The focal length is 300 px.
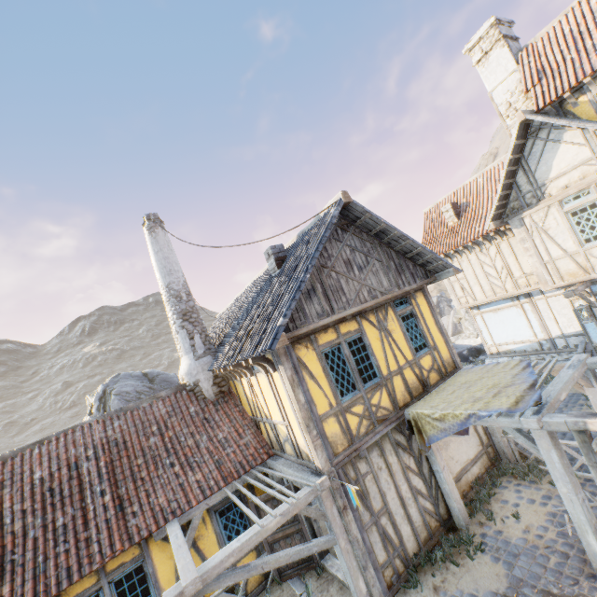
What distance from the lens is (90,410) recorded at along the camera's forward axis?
15.2 m

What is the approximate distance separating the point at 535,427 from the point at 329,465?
13.1ft

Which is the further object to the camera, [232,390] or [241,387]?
[232,390]

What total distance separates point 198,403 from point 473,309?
14.2m

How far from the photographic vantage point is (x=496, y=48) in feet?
39.9

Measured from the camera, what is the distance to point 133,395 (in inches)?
610

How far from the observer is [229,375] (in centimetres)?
1000

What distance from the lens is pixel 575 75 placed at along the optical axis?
9305 mm

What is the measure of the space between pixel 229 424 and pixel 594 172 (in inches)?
550

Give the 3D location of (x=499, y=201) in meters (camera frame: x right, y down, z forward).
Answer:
(7.64, -3.71, 11.35)

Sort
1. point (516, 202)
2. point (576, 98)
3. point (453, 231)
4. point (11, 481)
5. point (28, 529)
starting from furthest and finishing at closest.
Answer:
point (453, 231)
point (516, 202)
point (576, 98)
point (11, 481)
point (28, 529)

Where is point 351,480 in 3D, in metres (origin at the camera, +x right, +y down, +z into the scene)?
(1.18, 4.07, 6.66)

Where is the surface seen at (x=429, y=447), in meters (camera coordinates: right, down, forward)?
(3.21, 3.64, 7.30)

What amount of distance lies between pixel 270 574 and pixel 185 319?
25.7 ft

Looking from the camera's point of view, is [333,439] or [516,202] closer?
[333,439]

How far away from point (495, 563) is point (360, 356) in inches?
196

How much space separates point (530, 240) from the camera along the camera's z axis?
11227 mm

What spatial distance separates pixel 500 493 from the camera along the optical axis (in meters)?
7.98

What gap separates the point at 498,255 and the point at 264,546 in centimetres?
1418

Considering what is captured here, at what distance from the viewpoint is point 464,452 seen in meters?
8.58

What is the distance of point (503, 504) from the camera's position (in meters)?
7.62

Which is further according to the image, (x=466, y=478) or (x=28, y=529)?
(x=466, y=478)

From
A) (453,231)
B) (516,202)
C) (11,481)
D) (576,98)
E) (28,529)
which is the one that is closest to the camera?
(28,529)
